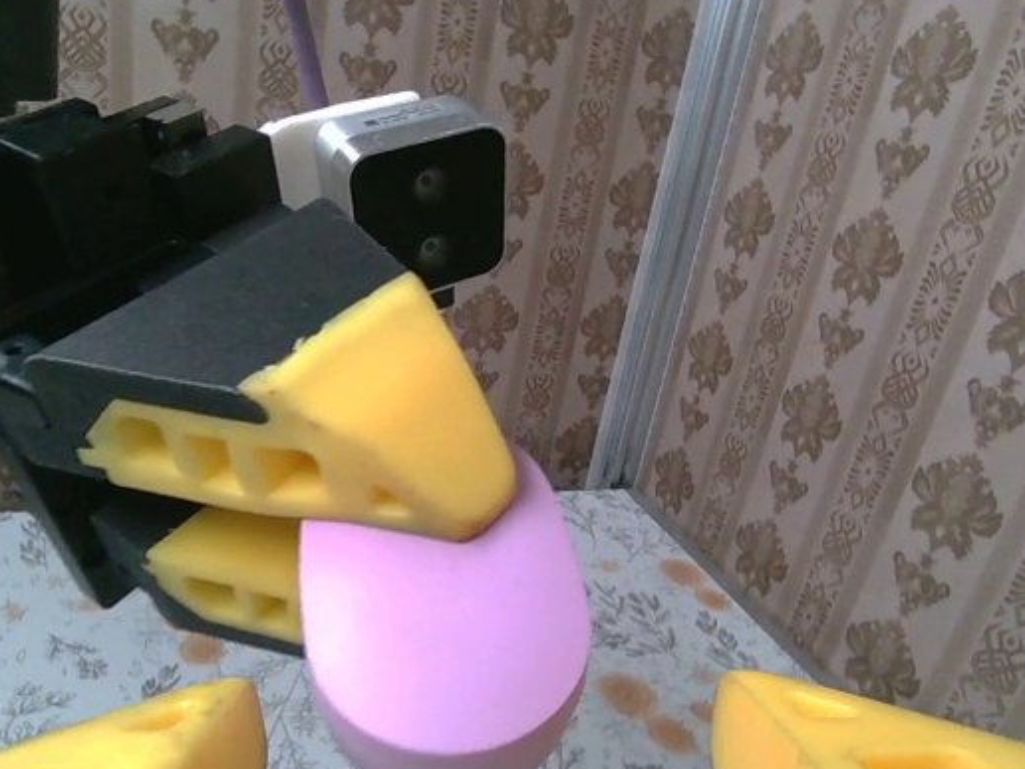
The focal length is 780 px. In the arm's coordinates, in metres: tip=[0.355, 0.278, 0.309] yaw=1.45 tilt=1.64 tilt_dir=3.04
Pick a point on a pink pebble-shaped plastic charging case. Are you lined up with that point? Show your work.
Pink pebble-shaped plastic charging case: pixel (438, 636)
Where the gripper would land if lowered vertically: (485, 733)
Error right in the image: about -0.007 m
Error up in the image: about 0.010 m
Image right, in the arm's axes = (cos(yaw), sin(yaw)) = (cos(1.45), sin(1.45)) = (0.121, 0.993)
Image up, in the arm's axes = (-sin(yaw), cos(yaw)) = (-0.993, 0.121)
Move = error right * image right + error up * image up = -0.007 * (0.121, 0.993) + 0.010 * (-0.993, 0.121) = (-0.011, -0.006) m
Target = tip + move = (0.355, 0.278) + (-0.011, -0.006) = (0.344, 0.272) m
Distance to move = sqrt((-0.011)^2 + (-0.006)^2) = 0.013 m
Lined up (within 0.02 m)? 0.013 < 0.02, so yes
